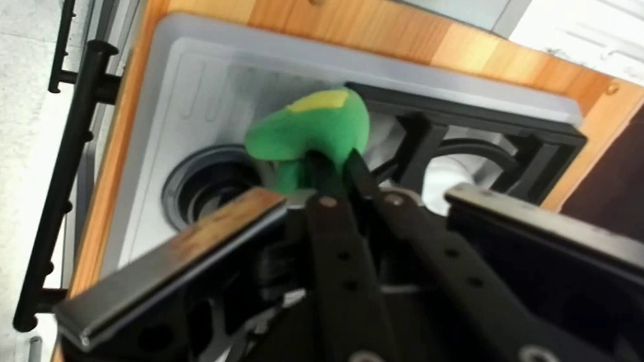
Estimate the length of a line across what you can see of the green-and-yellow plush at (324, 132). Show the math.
True span ≈ 3.6 cm
Opposite edges: (271, 161), (366, 110)
Span in pixels = √((366 − 271)² + (161 − 110)²) = 108 px
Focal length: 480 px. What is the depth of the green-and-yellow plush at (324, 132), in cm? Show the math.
Depth = focal length × true span / span in pixels = 480 × 3.6 / 108 = 16.0 cm
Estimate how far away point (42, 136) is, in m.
0.822
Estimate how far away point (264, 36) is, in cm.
17.5
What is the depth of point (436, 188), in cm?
22.2
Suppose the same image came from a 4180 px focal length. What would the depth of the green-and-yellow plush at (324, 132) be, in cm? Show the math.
Depth = focal length × true span / span in pixels = 4180 × 3.6 / 108 = 139.3 cm
